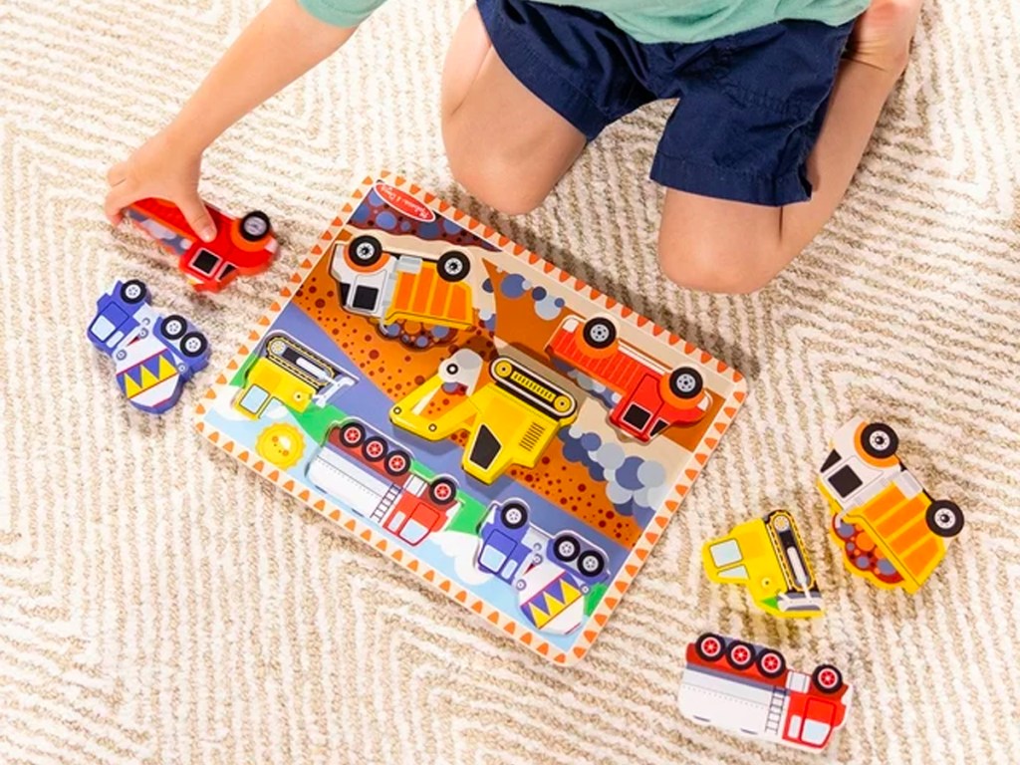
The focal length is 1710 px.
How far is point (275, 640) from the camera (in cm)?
117.5
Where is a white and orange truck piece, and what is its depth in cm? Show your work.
Position in the image: (884, 509)
Endpoints: (841, 427), (922, 583)
Span in pixels = √((922 - 841)² + (583 - 427)²) = 176 px
True span ≈ 11.7 cm
Depth = focal length · true span / span in pixels = 1710 · 11.7 / 176 = 113.7 cm
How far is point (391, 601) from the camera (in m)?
1.176
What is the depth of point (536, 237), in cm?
122.9
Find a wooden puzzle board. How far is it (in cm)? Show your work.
Position in the image: (499, 413)
Endpoints: (270, 307), (670, 515)
Span in pixels = √((670 - 270)² + (515 - 307)²) = 451 px
True span ≈ 31.3 cm
Depth = focal length · true span / span in pixels = 1710 · 31.3 / 451 = 118.7 cm
